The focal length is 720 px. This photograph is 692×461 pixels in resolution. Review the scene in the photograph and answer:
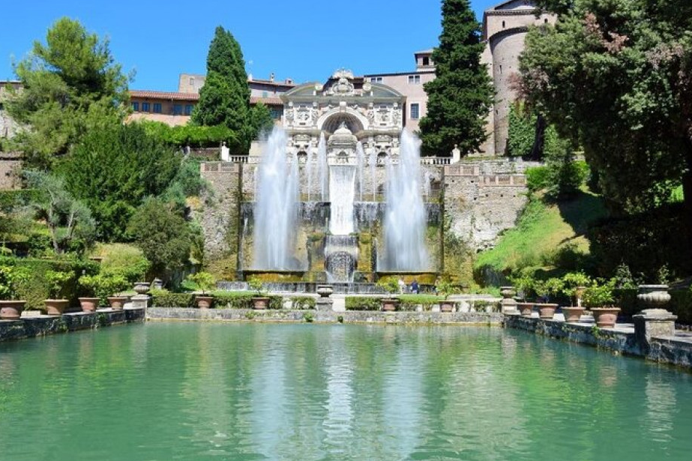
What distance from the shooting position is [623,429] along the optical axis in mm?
7940

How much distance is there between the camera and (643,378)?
1165cm

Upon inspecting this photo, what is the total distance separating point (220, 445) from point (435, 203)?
36.7 m

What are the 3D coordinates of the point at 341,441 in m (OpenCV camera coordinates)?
(-0.05, 2.15, 7.38)

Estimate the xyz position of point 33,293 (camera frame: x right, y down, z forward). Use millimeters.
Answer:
(-9044, 1821, 21070)

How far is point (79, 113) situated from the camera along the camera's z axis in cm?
4400

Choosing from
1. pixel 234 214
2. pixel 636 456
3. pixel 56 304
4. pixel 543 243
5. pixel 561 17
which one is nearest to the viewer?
pixel 636 456

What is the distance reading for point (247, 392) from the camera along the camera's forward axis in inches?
399

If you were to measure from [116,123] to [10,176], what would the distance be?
8.46 metres

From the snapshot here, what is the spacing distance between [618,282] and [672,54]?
756 centimetres

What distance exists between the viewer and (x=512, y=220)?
41811 millimetres

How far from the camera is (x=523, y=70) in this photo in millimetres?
23415

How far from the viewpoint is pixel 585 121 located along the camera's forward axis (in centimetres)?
2214

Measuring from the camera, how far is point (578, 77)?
72.4ft

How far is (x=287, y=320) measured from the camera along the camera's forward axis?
24.2 m

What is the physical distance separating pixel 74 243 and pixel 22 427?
27568 mm

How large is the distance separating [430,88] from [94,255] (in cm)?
2759

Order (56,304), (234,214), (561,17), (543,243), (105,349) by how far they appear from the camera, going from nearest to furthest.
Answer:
1. (105,349)
2. (56,304)
3. (561,17)
4. (543,243)
5. (234,214)

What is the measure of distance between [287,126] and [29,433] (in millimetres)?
54926

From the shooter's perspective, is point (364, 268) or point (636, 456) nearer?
point (636, 456)

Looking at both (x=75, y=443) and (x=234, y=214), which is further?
(x=234, y=214)

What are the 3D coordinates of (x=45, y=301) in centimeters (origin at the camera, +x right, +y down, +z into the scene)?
(-828, 196, 2006)
